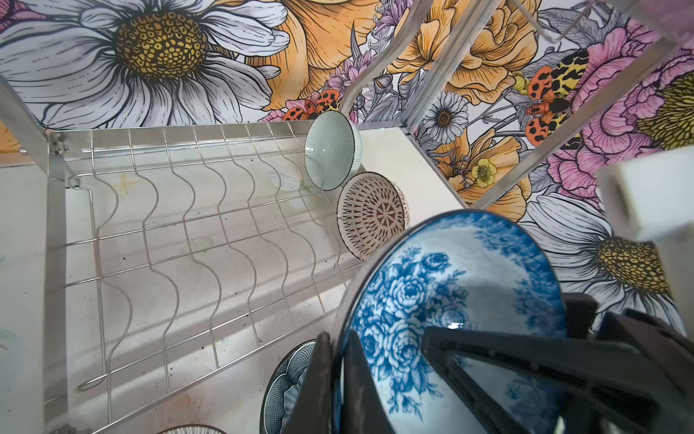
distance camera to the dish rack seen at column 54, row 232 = 9.2 inches
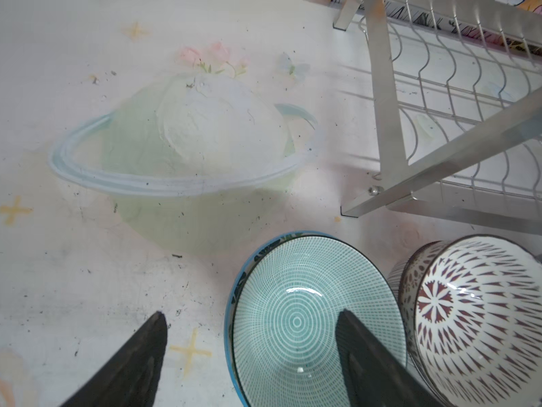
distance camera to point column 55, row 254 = 6.9 inches
